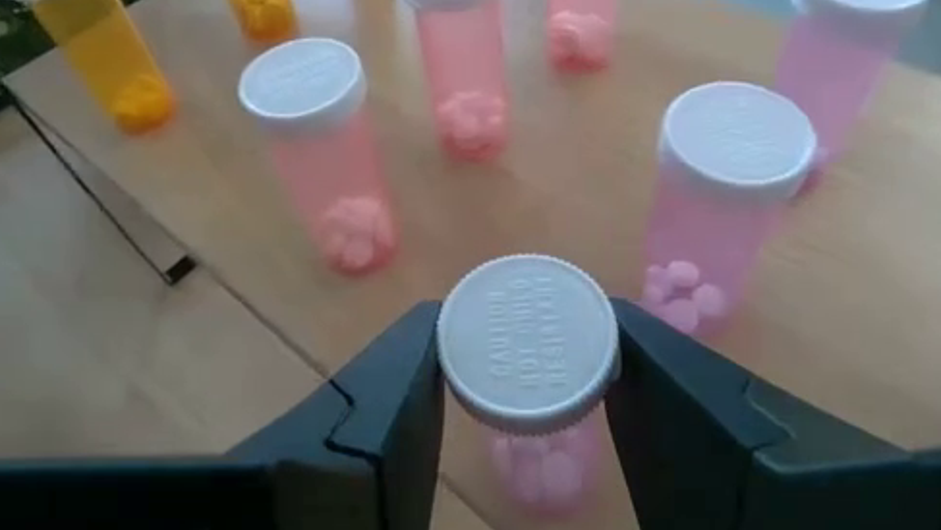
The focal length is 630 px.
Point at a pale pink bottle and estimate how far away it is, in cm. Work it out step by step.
Pixel: (300, 82)
Edge pixels: (280, 180), (370, 135)
Apparent span = sqrt((370 - 280)^2 + (180 - 135)^2) = 101 px
True span: about 2.3 cm
Distance = focal length * true span / apparent span = 630 * 2.3 / 101 = 14.3 cm
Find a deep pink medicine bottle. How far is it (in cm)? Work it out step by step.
Pixel: (528, 320)
Edge pixels: (451, 385), (607, 385)
Apparent span = 607 - 451 = 156 px
True span: about 2.1 cm
Distance = focal length * true span / apparent span = 630 * 2.1 / 156 = 8.5 cm
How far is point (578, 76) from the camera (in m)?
0.217
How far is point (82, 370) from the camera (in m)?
0.331
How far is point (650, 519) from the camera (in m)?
0.084
